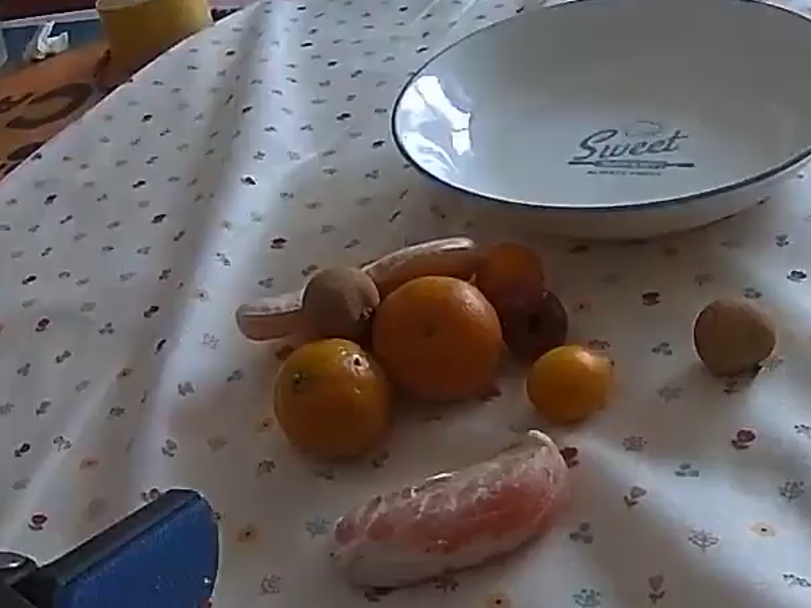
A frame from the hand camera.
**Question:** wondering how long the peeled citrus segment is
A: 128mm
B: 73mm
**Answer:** B

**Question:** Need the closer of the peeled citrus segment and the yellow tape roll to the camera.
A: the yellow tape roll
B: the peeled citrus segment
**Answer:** B

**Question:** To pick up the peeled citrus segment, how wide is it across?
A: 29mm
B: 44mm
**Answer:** A

